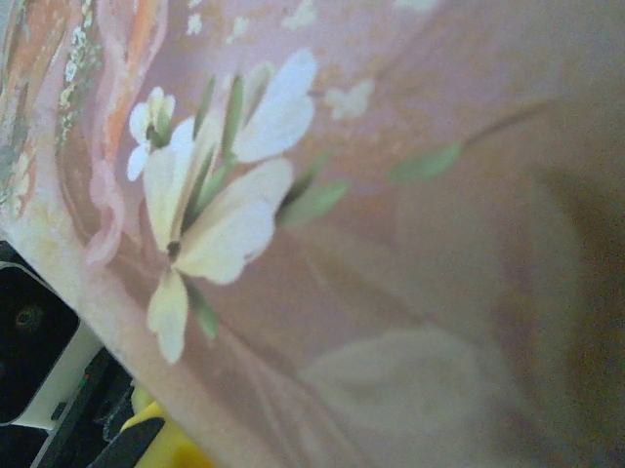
1. Where along the depth axis is point (1,347), counting from the camera?
[a] 16.2 cm
[b] 11.2 cm
[c] 23.4 cm
b
2. camera to point (37,301) longer than camera to point (104,357)?
[a] Yes
[b] No
b
3. So how far away from us is point (78,401) in this picture?
[a] 13.9 cm
[b] 27.7 cm
a
4. the depth at point (38,303)?
[a] 6.7 cm
[b] 12.1 cm
b
5. Tell me the distance between the camera and point (93,393).
[a] 23.4 cm
[b] 38.8 cm
[c] 14.1 cm
[d] 8.5 cm
c
